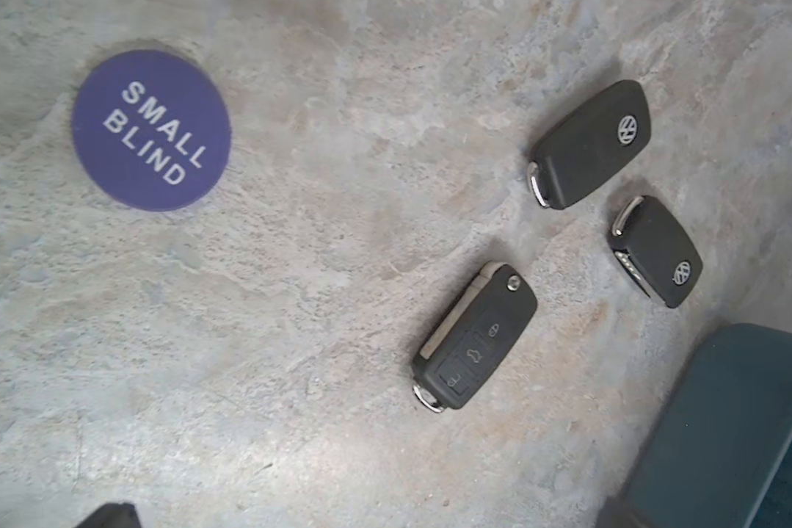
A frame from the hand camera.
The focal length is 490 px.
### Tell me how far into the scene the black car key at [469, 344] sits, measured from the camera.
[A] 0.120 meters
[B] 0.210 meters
B

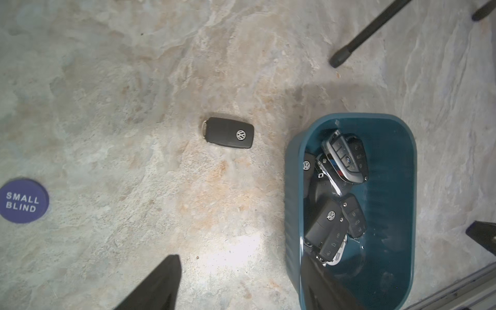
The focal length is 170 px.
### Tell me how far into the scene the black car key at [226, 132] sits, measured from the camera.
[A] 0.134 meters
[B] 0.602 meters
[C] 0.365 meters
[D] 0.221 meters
D

